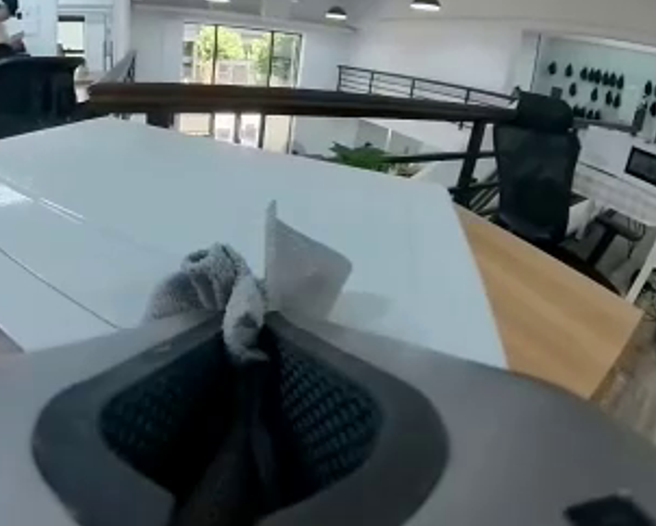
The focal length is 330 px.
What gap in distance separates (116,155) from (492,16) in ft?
22.835

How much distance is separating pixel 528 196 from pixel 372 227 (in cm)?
159.3

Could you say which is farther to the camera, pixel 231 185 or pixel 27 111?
pixel 27 111

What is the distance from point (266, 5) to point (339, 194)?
6985 millimetres

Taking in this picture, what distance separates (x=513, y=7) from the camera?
4.396 m

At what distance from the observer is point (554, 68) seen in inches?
201.02

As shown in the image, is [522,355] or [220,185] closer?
[220,185]

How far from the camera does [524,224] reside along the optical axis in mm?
1393

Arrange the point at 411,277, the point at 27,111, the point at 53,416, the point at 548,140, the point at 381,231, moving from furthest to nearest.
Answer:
the point at 548,140 > the point at 27,111 > the point at 381,231 > the point at 411,277 > the point at 53,416

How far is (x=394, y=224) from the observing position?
0.823 feet

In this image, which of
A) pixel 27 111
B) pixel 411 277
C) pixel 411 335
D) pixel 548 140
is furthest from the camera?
pixel 548 140

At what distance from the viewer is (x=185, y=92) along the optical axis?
28.35 inches

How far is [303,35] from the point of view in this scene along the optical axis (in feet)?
19.611

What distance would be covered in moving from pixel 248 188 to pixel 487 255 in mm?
700

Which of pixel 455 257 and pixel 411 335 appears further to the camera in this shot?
pixel 455 257

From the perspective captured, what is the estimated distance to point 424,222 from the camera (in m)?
0.262

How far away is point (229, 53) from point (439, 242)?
23.149 feet

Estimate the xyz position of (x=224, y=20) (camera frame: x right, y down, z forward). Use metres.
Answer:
(-1.921, -4.712, 5.058)

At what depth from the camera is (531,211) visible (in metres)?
1.522

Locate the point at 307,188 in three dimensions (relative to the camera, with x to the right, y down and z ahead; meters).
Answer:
(-0.017, -0.064, 0.281)

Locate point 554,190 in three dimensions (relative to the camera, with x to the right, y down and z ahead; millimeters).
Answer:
(1128, -282, 1515)

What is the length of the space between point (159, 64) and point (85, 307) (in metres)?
7.077

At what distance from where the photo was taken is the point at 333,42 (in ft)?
20.957
